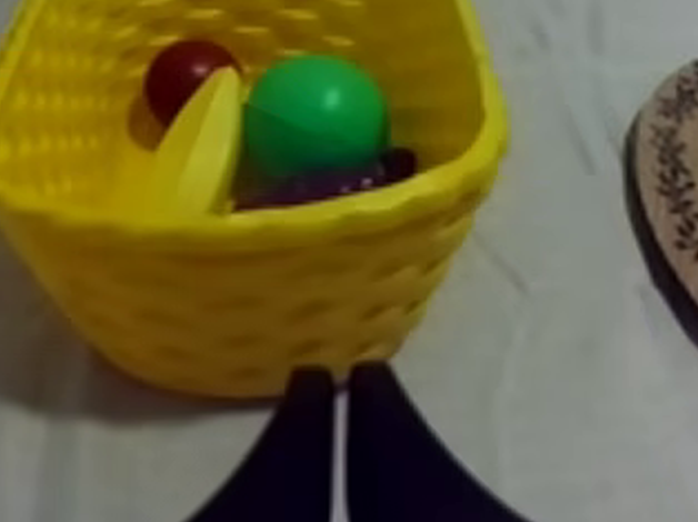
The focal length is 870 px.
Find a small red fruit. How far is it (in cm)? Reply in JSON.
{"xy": [183, 78], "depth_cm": 40.2}
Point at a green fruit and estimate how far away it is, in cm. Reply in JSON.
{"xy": [318, 116], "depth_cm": 37.2}
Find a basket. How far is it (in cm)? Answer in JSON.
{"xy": [238, 305], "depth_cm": 26.9}
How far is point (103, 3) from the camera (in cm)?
41.0
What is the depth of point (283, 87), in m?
0.376
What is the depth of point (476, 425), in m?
0.321
